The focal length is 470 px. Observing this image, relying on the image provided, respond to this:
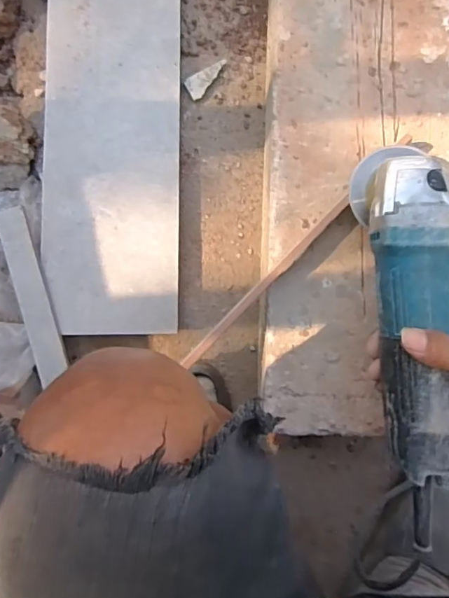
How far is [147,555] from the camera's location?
0.194 meters

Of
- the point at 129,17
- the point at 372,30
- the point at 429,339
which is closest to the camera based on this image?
the point at 429,339

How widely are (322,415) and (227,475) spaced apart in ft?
0.959

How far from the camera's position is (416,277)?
35.5 centimetres

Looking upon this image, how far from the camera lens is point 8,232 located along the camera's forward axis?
0.516 m

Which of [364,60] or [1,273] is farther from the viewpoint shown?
[1,273]

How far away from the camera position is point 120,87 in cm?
51.8

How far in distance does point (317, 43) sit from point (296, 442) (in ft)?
1.476

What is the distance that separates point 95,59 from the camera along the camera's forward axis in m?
0.515

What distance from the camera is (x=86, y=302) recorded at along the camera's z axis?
543 millimetres

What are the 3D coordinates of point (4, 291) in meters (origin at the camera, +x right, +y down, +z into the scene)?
(-0.252, -0.015, 0.550)

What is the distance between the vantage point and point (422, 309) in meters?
0.356

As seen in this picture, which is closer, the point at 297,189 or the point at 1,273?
the point at 297,189

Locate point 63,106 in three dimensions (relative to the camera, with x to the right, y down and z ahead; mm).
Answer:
(-189, -227, 520)

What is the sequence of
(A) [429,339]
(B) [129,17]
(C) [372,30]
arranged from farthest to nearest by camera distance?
(B) [129,17]
(C) [372,30]
(A) [429,339]

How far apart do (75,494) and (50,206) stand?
0.412 meters

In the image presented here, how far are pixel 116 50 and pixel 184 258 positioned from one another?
26.1cm

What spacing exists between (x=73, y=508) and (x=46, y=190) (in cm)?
42.2

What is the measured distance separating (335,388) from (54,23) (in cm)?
51.1

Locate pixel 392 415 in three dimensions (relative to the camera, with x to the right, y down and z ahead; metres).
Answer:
(0.128, 0.083, 0.380)

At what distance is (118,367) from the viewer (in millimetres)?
237

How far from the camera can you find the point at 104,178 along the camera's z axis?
53.3cm

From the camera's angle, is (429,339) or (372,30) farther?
(372,30)
